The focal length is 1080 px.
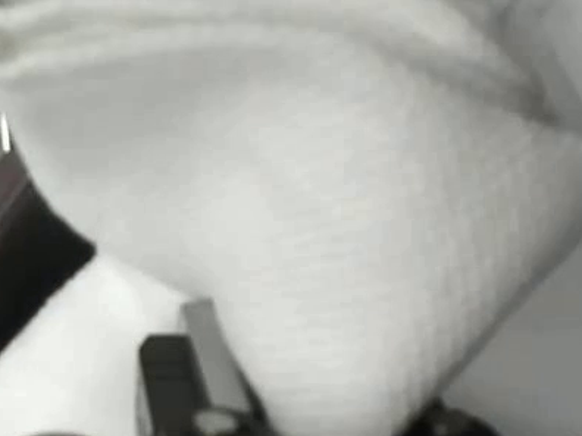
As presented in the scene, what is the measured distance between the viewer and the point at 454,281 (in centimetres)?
13.7

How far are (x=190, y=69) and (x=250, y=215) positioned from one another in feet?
0.068

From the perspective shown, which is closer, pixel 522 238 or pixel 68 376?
pixel 522 238

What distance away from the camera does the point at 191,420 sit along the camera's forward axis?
0.125m

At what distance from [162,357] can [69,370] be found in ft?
0.103

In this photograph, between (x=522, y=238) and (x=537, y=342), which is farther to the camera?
(x=537, y=342)

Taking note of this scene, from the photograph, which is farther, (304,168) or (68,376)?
(68,376)

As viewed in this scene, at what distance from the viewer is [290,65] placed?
13.9 centimetres

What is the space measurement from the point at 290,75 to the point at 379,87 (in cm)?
1.1

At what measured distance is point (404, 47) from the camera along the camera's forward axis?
14.6 centimetres

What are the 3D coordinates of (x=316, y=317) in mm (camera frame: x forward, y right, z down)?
(138, 3, 12)

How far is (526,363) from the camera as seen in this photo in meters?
0.166

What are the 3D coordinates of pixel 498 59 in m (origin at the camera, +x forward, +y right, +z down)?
(0.148, 0.026, -0.020)

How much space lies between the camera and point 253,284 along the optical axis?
5.68 inches

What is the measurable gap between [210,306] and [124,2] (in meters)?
0.045

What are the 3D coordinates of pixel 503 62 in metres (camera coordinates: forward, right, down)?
(0.149, 0.026, -0.020)

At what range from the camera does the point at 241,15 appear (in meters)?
0.145

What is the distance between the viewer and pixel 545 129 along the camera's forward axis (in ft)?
0.469

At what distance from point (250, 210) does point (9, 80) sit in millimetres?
37

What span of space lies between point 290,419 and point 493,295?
0.094 ft

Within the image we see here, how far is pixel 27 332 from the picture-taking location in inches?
6.98
